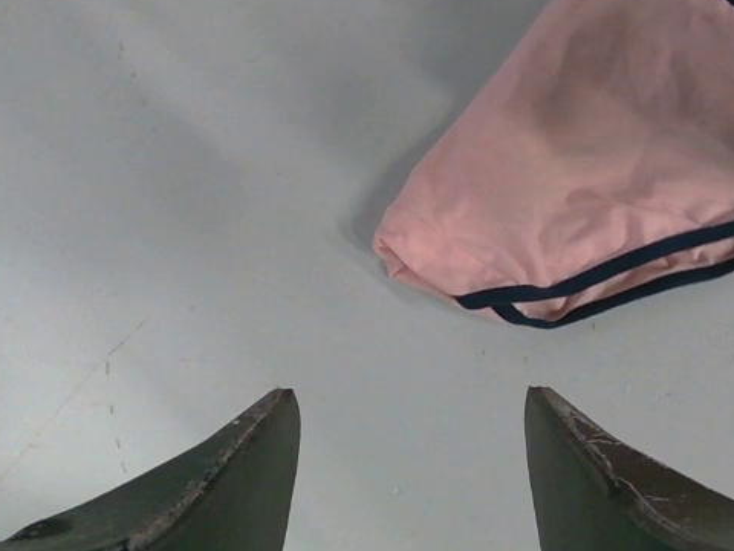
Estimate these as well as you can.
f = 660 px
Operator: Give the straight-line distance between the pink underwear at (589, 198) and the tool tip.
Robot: ~202 mm
